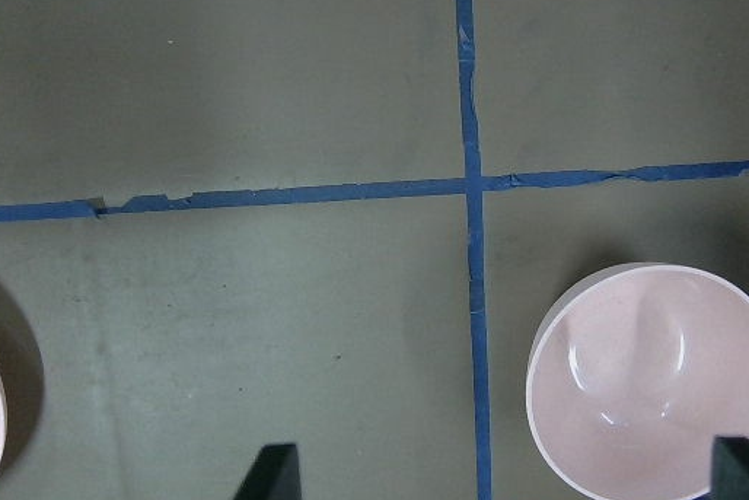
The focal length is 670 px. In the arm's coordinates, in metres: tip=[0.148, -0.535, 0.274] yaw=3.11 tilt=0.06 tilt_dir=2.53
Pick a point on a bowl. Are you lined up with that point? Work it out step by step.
Bowl: pixel (655, 381)
Going straight down, the gripper lands at: (448, 248)
Offset right in the picture: about 0.137 m
Offset up in the picture: about -0.094 m
Picture right, in the arm's axes = (cos(yaw), sin(yaw)) = (cos(3.11), sin(3.11)) = (-1.000, 0.032)
Picture up, in the arm's axes = (-sin(yaw), cos(yaw)) = (-0.032, -1.000)
Move = offset right * picture right + offset up * picture up = 0.137 * (-1.000, 0.032) + (-0.094) * (-0.032, -1.000) = (-0.134, 0.098) m
Goal = tip + move = (0.148, -0.535) + (-0.134, 0.098) = (0.014, -0.437) m
Distance to move = sqrt((-0.134)^2 + 0.098^2) = 0.166 m
Lined up (within 0.02 m)? 0.166 >= 0.02, so no
